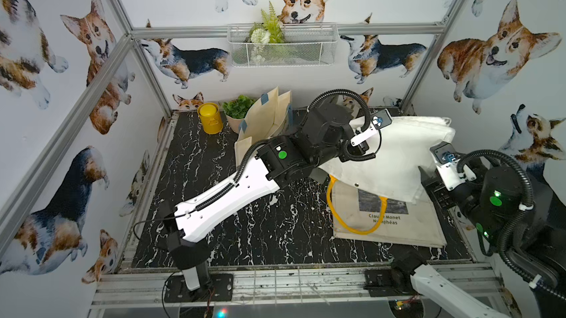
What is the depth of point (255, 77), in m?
1.136
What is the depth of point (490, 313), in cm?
50.4
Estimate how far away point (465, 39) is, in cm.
88.5
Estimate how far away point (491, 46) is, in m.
0.782
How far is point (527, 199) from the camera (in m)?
0.326
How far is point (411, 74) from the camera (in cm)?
113.6
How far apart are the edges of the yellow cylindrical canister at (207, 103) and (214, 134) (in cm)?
15.0
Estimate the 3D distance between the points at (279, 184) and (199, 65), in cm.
81.7
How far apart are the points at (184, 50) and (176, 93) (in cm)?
24.8
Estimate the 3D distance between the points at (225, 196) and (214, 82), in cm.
81.9
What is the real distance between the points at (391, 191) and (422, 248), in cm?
33.2
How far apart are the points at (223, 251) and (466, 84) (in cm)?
102.7
